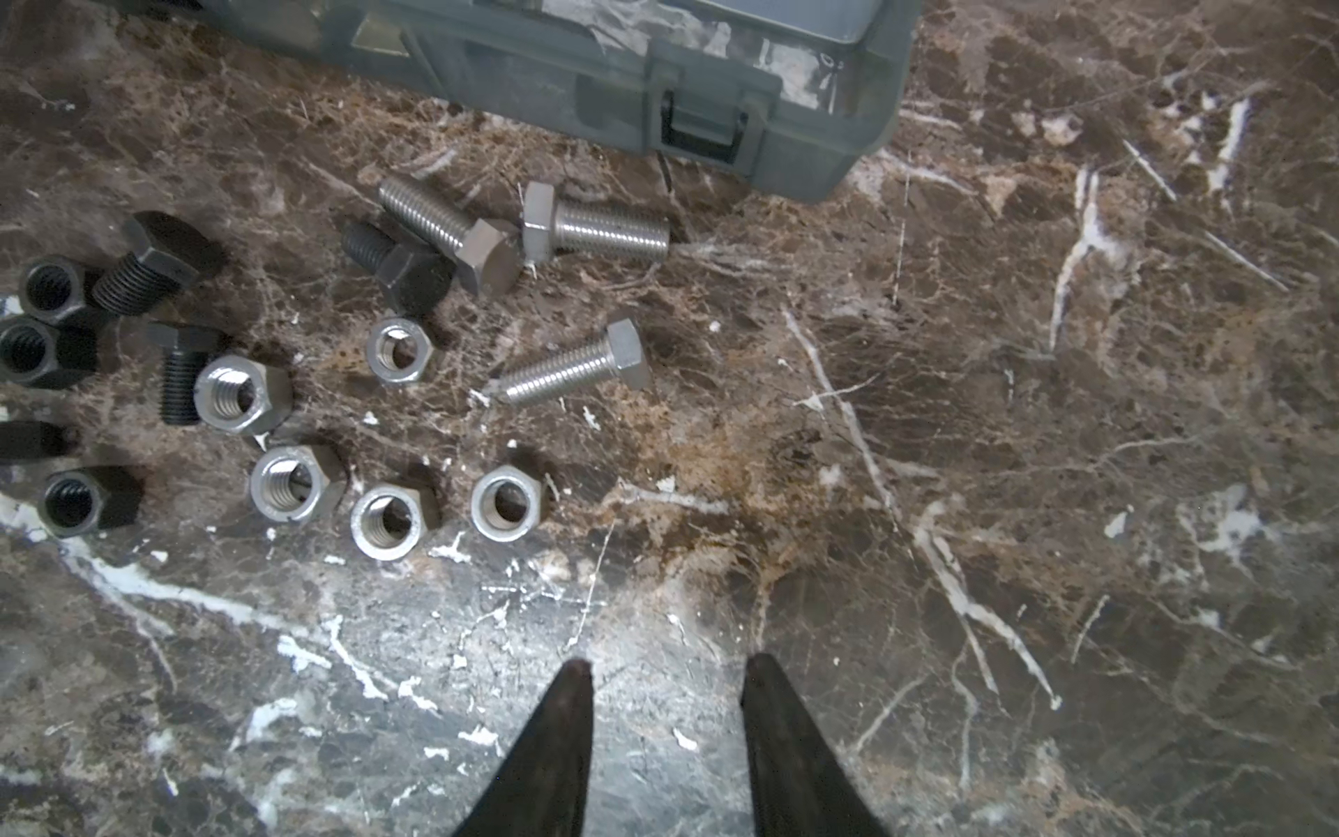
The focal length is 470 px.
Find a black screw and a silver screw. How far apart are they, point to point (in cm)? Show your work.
Black screw: pixel (188, 344), depth ≈ 15.6 cm
Silver screw: pixel (565, 224), depth ≈ 16.0 cm
Offset in the image plane ≈ 13.0 cm
Depth offset = 16.0 − 15.6 = 0.4 cm
Distance = √(offset in the image plane² + depth offset²) = √(13.0² + 0.4²) = 13.0 cm
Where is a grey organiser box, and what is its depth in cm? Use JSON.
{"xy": [634, 91], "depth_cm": 13.9}
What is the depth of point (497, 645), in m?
0.170
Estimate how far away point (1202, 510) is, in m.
0.183
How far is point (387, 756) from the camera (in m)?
0.167
